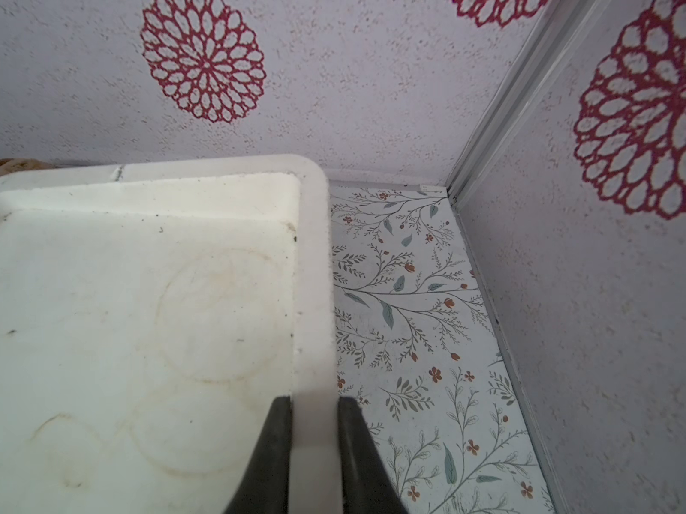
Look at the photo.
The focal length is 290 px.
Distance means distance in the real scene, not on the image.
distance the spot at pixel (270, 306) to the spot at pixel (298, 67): 40 cm
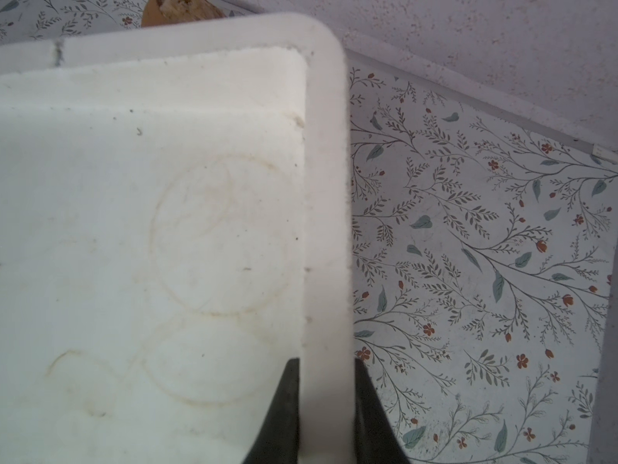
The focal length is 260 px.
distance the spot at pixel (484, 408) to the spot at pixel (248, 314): 37 cm
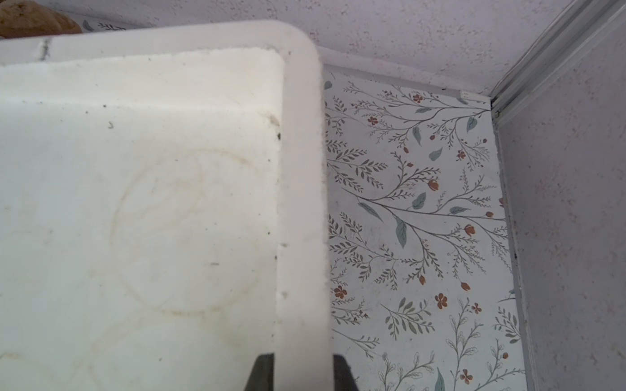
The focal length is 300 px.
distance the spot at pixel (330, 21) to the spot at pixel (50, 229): 46 cm
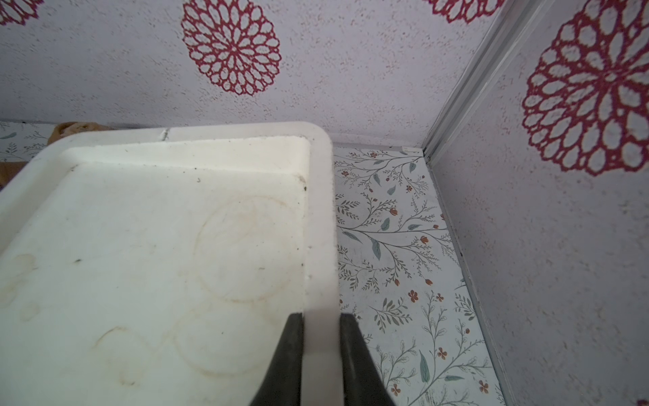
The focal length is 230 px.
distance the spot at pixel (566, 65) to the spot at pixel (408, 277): 36 cm
